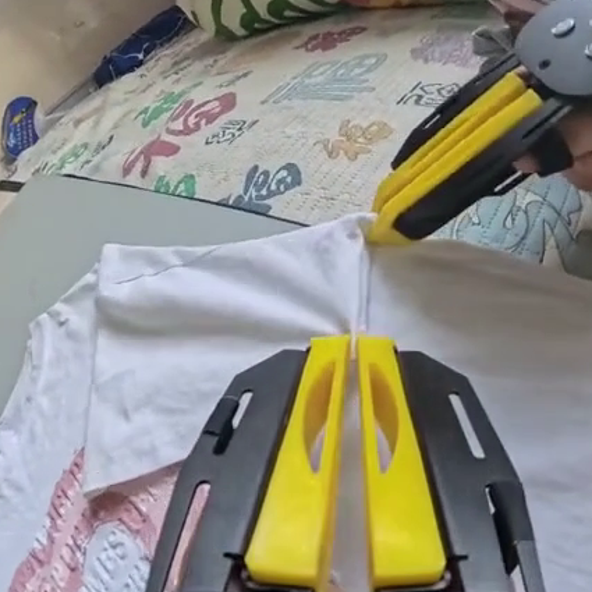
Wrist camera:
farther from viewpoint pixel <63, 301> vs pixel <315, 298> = pixel <63, 301>
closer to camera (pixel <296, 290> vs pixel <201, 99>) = pixel <296, 290>
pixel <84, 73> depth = 172.8 cm
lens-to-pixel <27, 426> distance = 35.9 cm
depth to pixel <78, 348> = 38.9 cm
